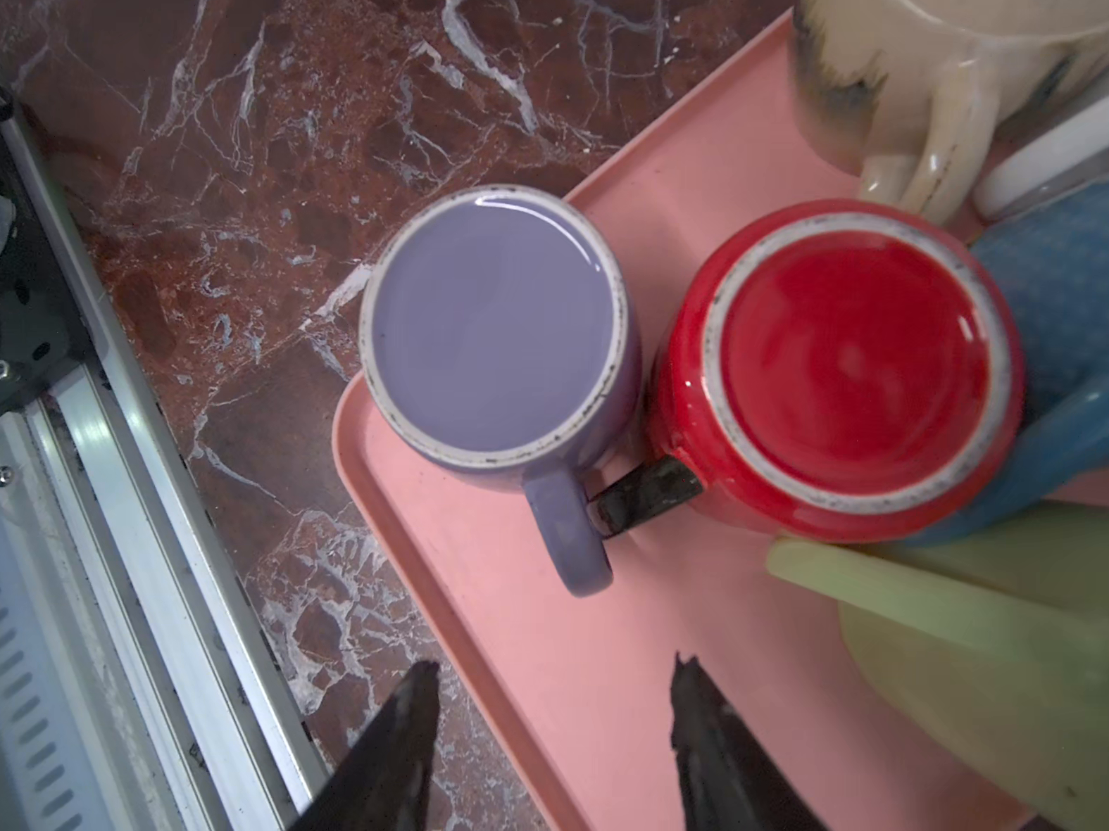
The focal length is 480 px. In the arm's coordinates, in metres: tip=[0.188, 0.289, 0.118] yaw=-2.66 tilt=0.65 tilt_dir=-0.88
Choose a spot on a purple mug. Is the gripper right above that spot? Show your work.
Purple mug: pixel (498, 325)
Where the gripper would land: (583, 585)
Error right in the image ≈ -0.016 m
Error up in the image ≈ 0.077 m
Image right, in the arm's axes = (cos(yaw), sin(yaw)) = (cos(-2.66), sin(-2.66)) = (-0.886, -0.463)
Image up, in the arm's axes = (-sin(yaw), cos(yaw)) = (0.463, -0.886)
Move = error right · image right + error up · image up = -0.016 · (-0.886, -0.463) + 0.077 · (0.463, -0.886) = (0.050, -0.061) m
New position = tip + move = (0.188, 0.289) + (0.050, -0.061) = (0.238, 0.228) m
Length of the move = √(0.050² + (-0.061)²) = 0.079 m
Lined up (within 0.02 m)? 0.079 ≥ 0.02, so no
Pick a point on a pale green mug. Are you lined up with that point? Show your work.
Pale green mug: pixel (1048, 639)
Where the gripper would land: (583, 585)
Error right in the image ≈ 0.105 m
Error up in the image ≈ 0.006 m, after correcting for the viewing angle (in raw pixels, the point is below the landing spot)
Image right, in the arm's axes = (cos(yaw), sin(yaw)) = (cos(-2.66), sin(-2.66)) = (-0.886, -0.463)
Image up, in the arm's axes = (-sin(yaw), cos(yaw)) = (0.463, -0.886)
Move = error right · image right + error up · image up = 0.105 · (-0.886, -0.463) + 0.006 · (0.463, -0.886) = (-0.090, -0.054) m
New position = tip + move = (0.188, 0.289) + (-0.090, -0.054) = (0.098, 0.235) m
Length of the move = √((-0.090)² + (-0.054)²) = 0.105 m
Lined up (within 0.02 m)? 0.105 ≥ 0.02, so no
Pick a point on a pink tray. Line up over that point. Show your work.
Pink tray: pixel (564, 665)
Where the gripper would land: (583, 585)
Error right in the image ≈ -0.009 m
Error up in the image ≈ -0.029 m
Image right, in the arm's axes = (cos(yaw), sin(yaw)) = (cos(-2.66), sin(-2.66)) = (-0.886, -0.463)
Image up, in the arm's axes = (-sin(yaw), cos(yaw)) = (0.463, -0.886)
Move = error right · image right + error up · image up = -0.009 · (-0.886, -0.463) + (-0.029) · (0.463, -0.886) = (-0.005, 0.030) m
New position = tip + move = (0.188, 0.289) + (-0.005, 0.030) = (0.183, 0.319) m
Length of the move = √((-0.005)² + 0.030²) = 0.030 m
Lined up before moving (within 0.02 m)? 0.030 ≥ 0.02, so no
